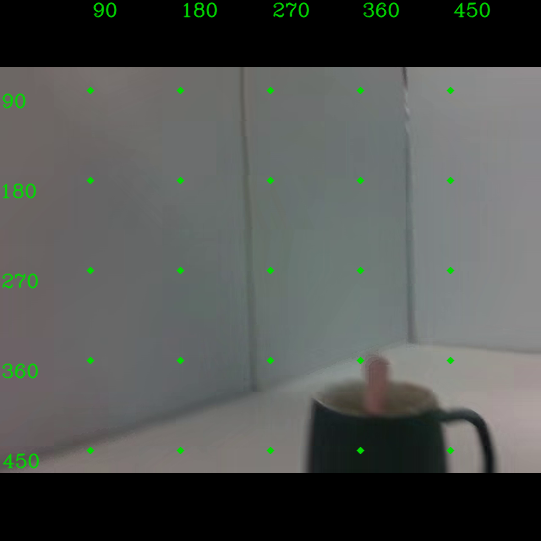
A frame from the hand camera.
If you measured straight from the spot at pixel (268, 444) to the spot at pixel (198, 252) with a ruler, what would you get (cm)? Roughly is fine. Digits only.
24
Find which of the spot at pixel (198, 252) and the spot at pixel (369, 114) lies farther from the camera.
spot at pixel (369, 114)
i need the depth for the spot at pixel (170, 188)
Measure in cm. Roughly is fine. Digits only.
59
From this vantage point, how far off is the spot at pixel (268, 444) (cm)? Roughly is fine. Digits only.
49
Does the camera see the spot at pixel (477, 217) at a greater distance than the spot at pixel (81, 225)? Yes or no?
yes
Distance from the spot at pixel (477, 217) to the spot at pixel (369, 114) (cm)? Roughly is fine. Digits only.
25
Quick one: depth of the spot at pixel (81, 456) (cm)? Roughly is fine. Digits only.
50
